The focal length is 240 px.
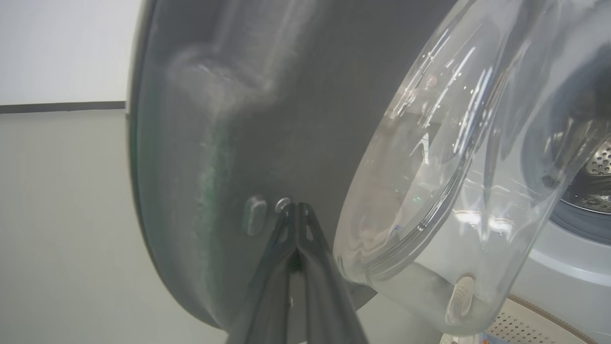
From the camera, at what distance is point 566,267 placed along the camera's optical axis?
1.287ft

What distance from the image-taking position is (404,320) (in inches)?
20.62

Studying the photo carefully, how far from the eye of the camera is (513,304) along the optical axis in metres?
0.441

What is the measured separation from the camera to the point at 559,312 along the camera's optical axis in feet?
1.417

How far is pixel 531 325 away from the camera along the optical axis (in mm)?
435

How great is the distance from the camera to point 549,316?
416 mm

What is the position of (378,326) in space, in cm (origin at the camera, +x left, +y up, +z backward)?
(-15.4, -32.7, -50.9)

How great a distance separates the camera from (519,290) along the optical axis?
471 mm

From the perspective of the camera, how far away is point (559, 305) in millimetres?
428
